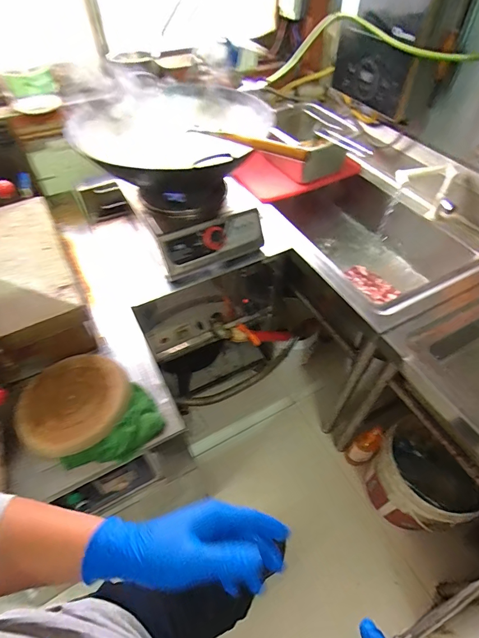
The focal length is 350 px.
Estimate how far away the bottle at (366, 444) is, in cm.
136.4
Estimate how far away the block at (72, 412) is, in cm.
72.1
